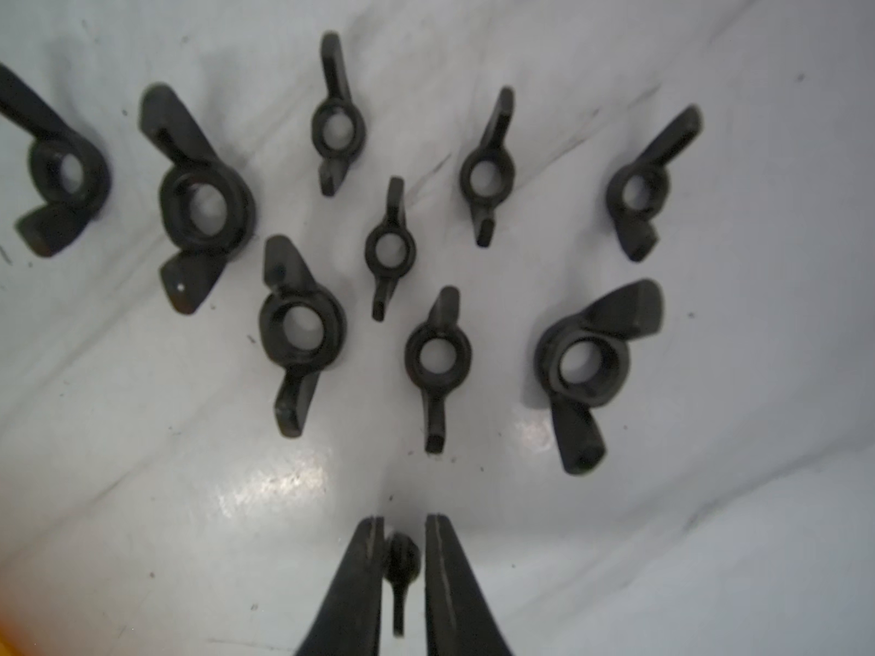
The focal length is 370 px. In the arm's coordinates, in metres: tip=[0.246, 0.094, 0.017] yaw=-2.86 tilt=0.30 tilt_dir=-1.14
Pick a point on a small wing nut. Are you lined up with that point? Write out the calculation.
Small wing nut: at (400, 560)
Where the gripper would land: (411, 521)
Gap right in the picture ≈ -0.002 m
Gap up in the picture ≈ -0.008 m
Picture right, in the arm's axes = (cos(yaw), sin(yaw)) = (cos(-2.86), sin(-2.86)) = (-0.961, -0.278)
Picture up, in the arm's axes = (-sin(yaw), cos(yaw)) = (0.278, -0.961)
Move = gap right × picture right + gap up × picture up = -0.002 × (-0.961, -0.278) + (-0.008) × (0.278, -0.961) = (0.000, 0.008) m
Target = tip + move = (0.246, 0.094) + (0.000, 0.008) = (0.246, 0.102) m
Length of the move = √(0.000² + 0.008²) = 0.008 m
Lined up (within 0.02 m)? 0.008 < 0.02, so yes
